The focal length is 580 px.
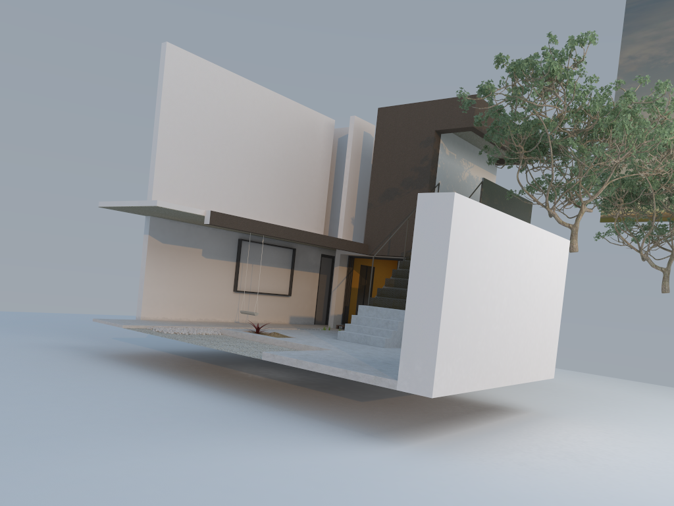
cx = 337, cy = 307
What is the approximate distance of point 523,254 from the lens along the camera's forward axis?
8.34m

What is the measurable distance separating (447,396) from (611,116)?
571 centimetres

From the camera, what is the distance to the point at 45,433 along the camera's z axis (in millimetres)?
5898

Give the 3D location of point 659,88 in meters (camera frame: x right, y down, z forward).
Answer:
(5.66, -3.84, 10.19)

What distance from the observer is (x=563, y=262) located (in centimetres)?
970

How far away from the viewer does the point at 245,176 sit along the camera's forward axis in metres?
14.0

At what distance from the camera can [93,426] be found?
635 centimetres

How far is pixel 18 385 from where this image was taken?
313 inches

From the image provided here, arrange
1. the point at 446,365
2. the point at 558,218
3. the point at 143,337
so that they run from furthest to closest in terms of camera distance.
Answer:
1. the point at 143,337
2. the point at 558,218
3. the point at 446,365

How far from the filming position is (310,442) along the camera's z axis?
6628 millimetres

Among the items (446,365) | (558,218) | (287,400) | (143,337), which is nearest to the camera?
(446,365)

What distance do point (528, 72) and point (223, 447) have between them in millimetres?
8067

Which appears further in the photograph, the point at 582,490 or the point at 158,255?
the point at 158,255

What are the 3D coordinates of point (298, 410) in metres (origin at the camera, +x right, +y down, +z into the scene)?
(-0.55, 1.45, 8.28)

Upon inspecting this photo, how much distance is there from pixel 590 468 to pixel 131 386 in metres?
6.38

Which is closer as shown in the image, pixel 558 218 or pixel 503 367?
pixel 503 367

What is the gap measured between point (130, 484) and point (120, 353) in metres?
7.64

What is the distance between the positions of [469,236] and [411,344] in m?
1.48

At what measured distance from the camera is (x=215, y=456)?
5730 mm

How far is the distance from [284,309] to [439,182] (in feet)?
17.0

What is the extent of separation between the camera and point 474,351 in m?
7.40

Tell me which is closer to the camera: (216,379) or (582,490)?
(582,490)

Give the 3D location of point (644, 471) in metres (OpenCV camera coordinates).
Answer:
(3.64, 1.94, 6.90)
